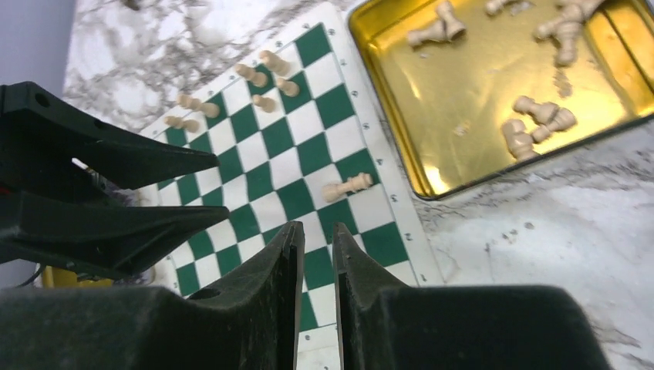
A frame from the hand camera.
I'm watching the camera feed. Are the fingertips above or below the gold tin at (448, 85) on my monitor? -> below
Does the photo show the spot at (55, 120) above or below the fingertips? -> above
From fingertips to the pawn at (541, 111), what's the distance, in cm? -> 20.3 cm
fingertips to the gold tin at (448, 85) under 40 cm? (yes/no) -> yes
